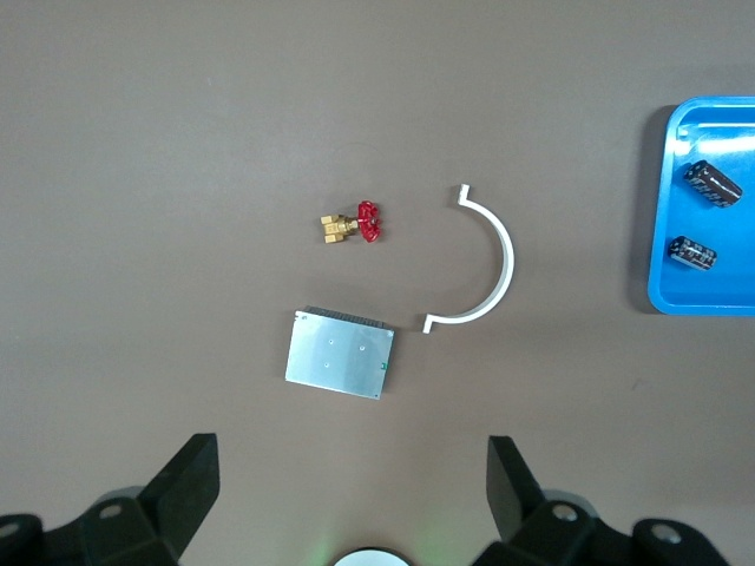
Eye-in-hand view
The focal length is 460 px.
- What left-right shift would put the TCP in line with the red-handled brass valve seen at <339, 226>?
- 4.4 cm left.
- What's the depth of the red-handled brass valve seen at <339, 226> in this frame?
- 58.3 cm.
